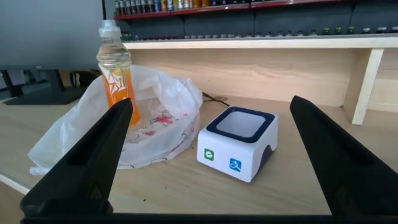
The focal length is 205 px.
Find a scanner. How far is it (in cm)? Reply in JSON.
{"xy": [240, 146], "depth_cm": 28.2}
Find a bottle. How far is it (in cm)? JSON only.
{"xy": [115, 75], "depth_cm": 41.5}
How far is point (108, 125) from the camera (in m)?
0.095
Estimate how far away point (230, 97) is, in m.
0.638
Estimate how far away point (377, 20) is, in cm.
139.5
